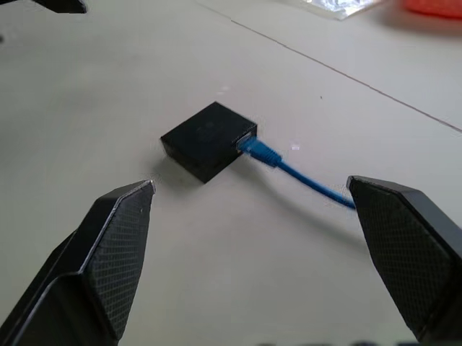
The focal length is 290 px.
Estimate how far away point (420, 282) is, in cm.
6.5
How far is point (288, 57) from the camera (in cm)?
30.0
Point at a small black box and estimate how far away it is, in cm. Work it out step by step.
Pixel: (201, 143)
Opposite edges: (179, 163), (239, 115)
Apparent size = √((239 − 179)² + (163 − 115)²) = 77 px
True size ≈ 5.7 cm
Distance from the camera = focal length × true size / apparent size = 290 × 5.7 / 77 = 21.5 cm
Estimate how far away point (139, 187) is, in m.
0.089
